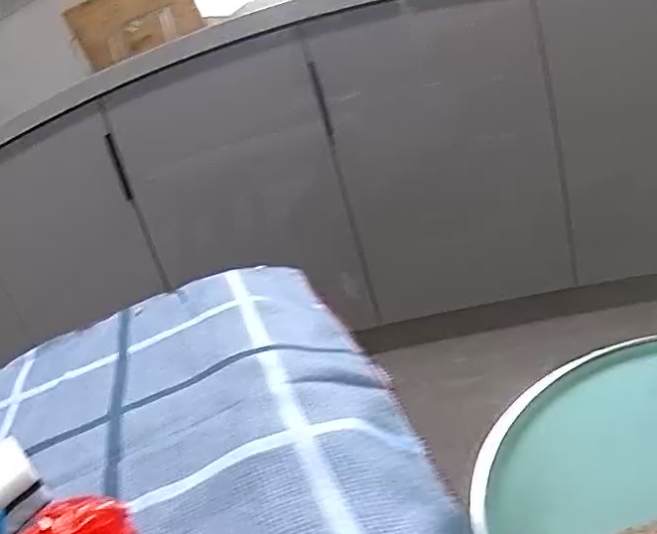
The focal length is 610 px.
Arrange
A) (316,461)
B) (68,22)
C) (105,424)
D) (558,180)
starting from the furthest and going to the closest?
1. (68,22)
2. (558,180)
3. (105,424)
4. (316,461)

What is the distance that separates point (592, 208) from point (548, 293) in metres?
0.21

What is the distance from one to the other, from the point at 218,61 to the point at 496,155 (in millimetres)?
562

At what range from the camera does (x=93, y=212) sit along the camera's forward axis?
4.147ft

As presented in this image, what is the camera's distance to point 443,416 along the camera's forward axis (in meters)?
1.10

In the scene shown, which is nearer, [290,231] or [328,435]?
[328,435]

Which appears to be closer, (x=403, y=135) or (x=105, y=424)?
(x=105, y=424)

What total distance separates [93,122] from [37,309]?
0.47 m

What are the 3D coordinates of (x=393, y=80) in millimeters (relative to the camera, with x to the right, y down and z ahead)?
(110, -355, 1120)

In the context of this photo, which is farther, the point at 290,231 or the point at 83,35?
the point at 83,35

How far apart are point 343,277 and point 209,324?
82.8 centimetres

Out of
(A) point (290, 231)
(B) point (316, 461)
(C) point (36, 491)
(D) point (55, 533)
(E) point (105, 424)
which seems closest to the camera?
(D) point (55, 533)

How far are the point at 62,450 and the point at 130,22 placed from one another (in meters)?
1.45

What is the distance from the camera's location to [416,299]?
1280 mm

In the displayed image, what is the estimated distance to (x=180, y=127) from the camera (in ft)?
3.89

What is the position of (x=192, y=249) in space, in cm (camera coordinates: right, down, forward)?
(-28.7, -4.5, 128.1)

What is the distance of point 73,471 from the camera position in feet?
1.07

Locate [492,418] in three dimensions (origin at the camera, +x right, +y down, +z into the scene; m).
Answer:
(0.293, 0.267, 1.045)

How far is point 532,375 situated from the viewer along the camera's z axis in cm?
112.4

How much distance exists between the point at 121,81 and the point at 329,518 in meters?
1.13

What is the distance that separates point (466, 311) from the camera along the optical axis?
128.1 centimetres

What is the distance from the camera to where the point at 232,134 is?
46.61 inches

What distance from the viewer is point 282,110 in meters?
1.16
